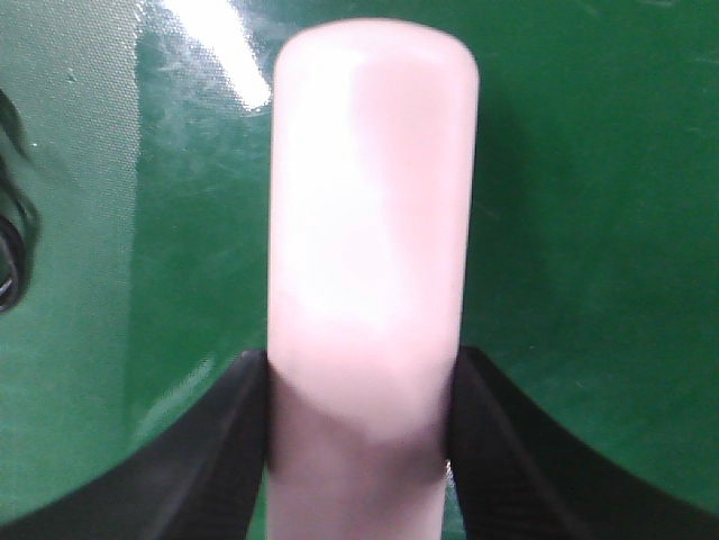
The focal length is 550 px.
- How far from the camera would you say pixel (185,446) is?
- 3.4 inches
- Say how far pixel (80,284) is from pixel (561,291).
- 7.5 inches
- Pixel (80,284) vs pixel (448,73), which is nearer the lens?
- pixel (448,73)
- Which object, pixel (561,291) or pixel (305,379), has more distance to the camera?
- pixel (561,291)
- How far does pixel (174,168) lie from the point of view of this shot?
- 8.3 inches
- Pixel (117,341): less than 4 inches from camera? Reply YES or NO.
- NO
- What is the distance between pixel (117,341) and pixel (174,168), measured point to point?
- 3.1 inches
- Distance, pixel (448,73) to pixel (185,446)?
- 3.1 inches
